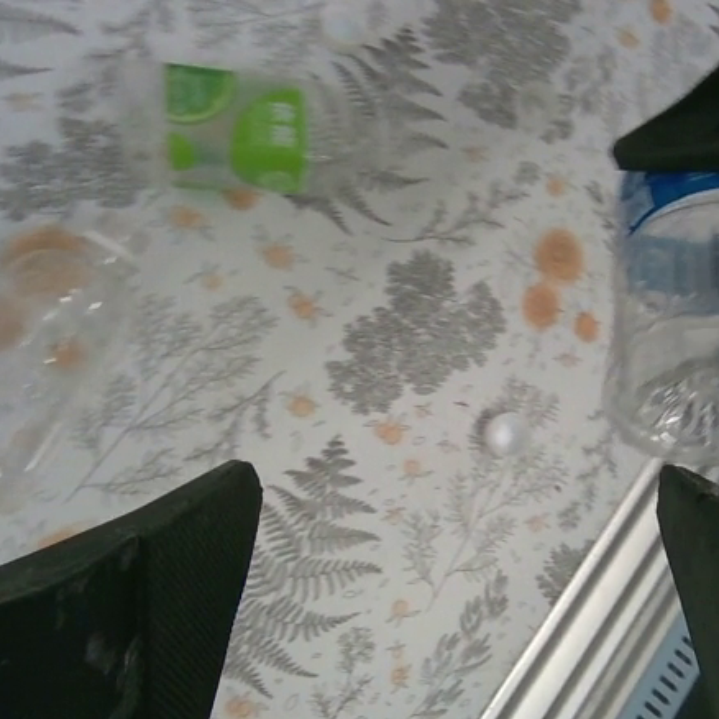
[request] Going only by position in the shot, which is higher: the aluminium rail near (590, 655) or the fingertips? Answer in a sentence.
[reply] The fingertips are higher in the shot.
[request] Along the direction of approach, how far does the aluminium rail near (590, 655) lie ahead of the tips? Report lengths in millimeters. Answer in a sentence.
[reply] The axial distance from the jaws to the aluminium rail near (590, 655) is 70 millimeters.
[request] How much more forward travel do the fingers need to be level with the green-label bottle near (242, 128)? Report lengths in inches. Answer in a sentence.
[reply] Moving straight along its axis, the tool tip reaches the level of the green-label bottle near (242, 128) after 9.8 inches.
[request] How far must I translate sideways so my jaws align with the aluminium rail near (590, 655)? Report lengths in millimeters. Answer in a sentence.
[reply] The horizontal offset in the image from the tool tip to the aluminium rail near (590, 655) is 96 millimeters to the right.
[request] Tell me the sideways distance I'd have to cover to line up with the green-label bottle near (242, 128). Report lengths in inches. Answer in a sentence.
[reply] Taken left-right from the claw, the green-label bottle near (242, 128) is located 4.6 inches to the left.
